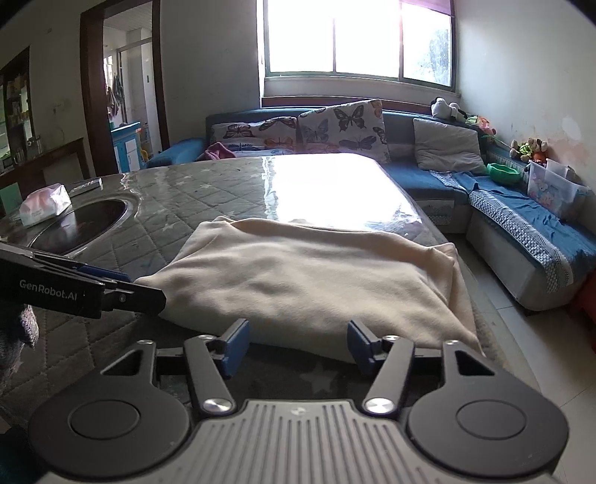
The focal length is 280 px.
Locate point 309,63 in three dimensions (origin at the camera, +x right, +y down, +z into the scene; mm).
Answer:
(110, -1972, 2283)

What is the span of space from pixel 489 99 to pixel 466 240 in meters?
1.554

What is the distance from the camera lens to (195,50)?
157.4cm

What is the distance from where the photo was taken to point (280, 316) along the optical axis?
0.183 meters

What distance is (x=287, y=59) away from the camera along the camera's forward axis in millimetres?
2247

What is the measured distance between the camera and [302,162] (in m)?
0.601

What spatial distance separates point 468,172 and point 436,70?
1.565 meters

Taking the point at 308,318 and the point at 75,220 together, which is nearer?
the point at 308,318

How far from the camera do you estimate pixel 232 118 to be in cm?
182.7

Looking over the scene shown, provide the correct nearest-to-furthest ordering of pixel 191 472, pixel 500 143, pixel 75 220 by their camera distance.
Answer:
pixel 191 472 → pixel 75 220 → pixel 500 143

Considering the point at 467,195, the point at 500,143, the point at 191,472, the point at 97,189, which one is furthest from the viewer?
the point at 500,143

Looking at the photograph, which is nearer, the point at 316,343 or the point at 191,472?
the point at 191,472

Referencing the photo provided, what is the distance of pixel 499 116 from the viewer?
1737mm

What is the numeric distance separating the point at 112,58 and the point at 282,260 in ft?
14.235

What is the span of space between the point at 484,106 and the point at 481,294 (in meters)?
2.765

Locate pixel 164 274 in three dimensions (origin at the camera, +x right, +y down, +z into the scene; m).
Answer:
(-0.113, 0.012, 0.215)

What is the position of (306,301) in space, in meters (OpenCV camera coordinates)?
(0.006, 0.029, 0.195)

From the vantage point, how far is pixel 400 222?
1.152 feet

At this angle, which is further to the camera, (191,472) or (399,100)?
(399,100)

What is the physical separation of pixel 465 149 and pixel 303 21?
1.979 meters

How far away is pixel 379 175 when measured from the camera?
527mm

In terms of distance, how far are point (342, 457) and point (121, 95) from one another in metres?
4.550

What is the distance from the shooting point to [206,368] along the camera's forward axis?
0.235ft
